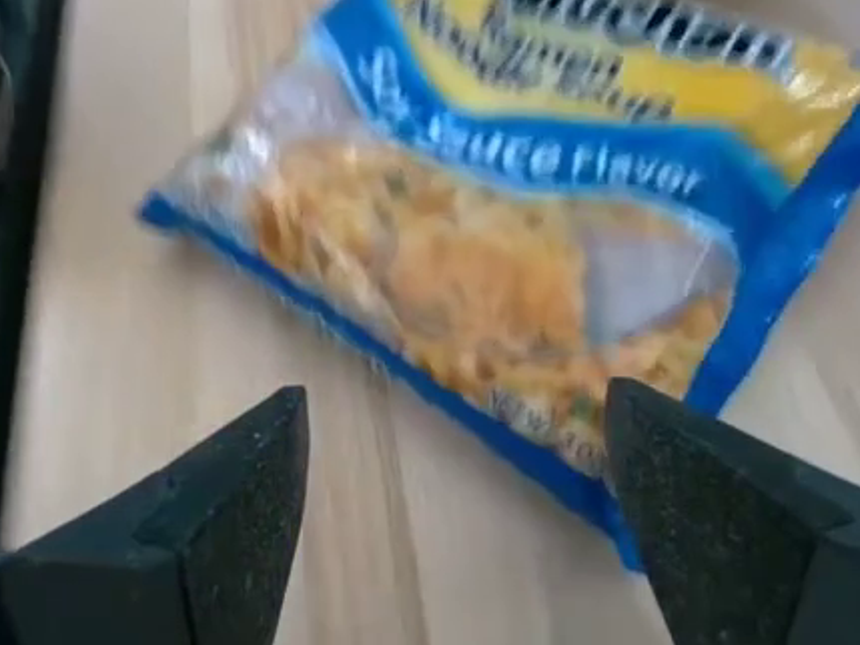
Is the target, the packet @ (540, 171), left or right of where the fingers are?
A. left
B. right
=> B
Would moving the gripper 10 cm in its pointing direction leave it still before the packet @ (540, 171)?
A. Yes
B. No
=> B
